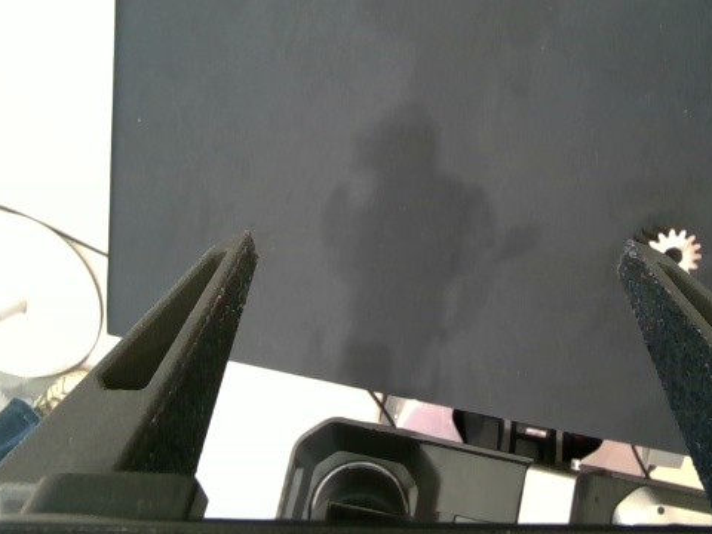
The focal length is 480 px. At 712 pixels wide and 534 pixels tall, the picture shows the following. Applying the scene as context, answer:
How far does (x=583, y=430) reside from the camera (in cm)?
40.4

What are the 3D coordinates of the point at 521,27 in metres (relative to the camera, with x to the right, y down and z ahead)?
(0.115, -0.167, 0.324)

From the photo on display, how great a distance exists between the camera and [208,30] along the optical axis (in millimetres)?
350

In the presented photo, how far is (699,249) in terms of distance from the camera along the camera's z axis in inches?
13.69

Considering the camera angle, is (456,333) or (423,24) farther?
(456,333)

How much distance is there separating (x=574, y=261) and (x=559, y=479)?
0.24m

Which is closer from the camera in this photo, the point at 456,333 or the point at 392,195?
the point at 392,195

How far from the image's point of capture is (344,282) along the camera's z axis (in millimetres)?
394

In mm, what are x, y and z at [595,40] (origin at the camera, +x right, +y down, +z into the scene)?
(166, -157, 319)

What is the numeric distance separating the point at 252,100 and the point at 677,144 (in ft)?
1.02

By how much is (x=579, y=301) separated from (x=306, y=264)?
222mm

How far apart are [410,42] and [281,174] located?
13.5 cm

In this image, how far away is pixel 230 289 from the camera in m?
0.11

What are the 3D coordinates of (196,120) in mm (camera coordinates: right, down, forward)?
(-118, -109, 370)

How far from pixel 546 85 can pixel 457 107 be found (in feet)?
0.21

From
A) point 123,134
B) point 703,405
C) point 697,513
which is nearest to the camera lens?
point 703,405

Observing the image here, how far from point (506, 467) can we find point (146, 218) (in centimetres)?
40.1

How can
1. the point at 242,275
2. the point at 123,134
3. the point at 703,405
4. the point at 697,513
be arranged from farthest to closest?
the point at 697,513 → the point at 123,134 → the point at 242,275 → the point at 703,405

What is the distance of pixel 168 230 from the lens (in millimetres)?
398

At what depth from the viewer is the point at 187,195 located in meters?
0.39

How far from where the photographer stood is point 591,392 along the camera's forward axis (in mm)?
393

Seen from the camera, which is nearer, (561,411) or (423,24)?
(423,24)

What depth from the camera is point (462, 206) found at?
1.194 feet
